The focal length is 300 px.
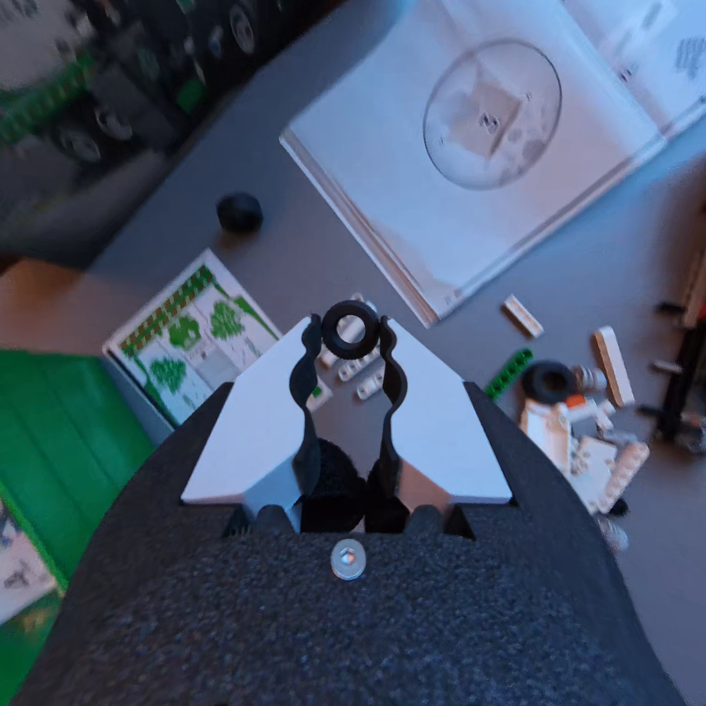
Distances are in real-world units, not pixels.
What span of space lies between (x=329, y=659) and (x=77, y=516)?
7.49 inches

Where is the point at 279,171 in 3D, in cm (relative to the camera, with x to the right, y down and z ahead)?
(-5.5, -13.6, 22.1)

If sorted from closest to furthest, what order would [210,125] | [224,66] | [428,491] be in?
[428,491], [224,66], [210,125]

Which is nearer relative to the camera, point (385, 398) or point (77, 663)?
point (77, 663)

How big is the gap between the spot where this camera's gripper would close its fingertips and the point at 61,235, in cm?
21.2

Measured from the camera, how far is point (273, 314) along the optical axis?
0.227 m

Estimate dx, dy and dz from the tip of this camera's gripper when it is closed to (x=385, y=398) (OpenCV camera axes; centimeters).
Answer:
(2.5, 4.9, 7.3)

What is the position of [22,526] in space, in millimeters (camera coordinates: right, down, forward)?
(-151, 79, 135)

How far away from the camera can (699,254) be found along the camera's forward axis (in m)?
0.207

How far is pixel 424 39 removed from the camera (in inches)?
7.93

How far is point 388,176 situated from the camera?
21.3 centimetres

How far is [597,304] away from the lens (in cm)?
21.3

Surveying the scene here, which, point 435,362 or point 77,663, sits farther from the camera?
point 435,362

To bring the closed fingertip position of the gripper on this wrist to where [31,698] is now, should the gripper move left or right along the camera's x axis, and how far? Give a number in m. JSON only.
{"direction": "left", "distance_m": 0.043}

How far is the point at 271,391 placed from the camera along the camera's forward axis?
9.1cm

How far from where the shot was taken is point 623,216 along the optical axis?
0.208m

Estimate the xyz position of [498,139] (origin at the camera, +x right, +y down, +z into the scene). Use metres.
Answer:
(0.099, -0.146, 0.202)

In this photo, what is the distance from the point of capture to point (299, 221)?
0.222 m

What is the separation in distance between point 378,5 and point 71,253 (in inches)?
11.13

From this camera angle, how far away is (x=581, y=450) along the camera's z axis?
21.1 centimetres

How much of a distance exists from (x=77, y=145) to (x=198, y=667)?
0.814 feet

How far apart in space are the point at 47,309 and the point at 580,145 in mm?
406

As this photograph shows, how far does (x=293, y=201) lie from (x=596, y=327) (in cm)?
24.0

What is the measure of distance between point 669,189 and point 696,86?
0.062 m

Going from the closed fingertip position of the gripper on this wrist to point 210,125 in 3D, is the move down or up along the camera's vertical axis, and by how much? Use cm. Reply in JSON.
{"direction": "up", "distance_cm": 15.6}

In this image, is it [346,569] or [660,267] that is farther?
[660,267]

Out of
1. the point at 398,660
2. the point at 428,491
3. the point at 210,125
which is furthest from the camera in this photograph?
the point at 210,125
